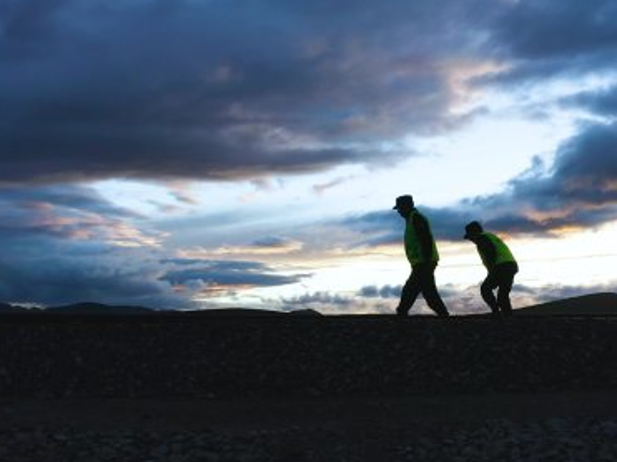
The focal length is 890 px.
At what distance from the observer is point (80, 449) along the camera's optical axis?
10.9 metres

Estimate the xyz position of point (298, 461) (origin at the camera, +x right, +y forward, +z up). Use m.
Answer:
(-0.11, 10.59, -2.72)

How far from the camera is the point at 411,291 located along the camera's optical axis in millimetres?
16079

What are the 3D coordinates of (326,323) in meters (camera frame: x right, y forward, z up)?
(0.30, 14.44, -1.50)

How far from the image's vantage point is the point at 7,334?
46.4ft

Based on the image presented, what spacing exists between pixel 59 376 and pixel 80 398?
1.83ft

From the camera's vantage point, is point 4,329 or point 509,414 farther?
point 4,329

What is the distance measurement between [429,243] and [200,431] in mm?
6165

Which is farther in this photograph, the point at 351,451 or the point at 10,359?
the point at 10,359

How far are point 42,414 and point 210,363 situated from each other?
2578mm

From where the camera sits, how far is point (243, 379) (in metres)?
13.5

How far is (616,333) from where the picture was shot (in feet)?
48.9

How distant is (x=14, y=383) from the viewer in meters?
13.5

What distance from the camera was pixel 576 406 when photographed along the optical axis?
12.4m

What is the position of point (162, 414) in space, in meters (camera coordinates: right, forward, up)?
(-1.99, 12.34, -2.51)

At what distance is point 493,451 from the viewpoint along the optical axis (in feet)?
34.2

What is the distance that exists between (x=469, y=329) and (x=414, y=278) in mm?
1910

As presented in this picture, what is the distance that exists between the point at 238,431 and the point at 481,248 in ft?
23.5

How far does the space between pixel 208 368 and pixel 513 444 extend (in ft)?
16.4

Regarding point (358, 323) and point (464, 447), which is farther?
point (358, 323)

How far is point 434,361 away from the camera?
45.2 feet
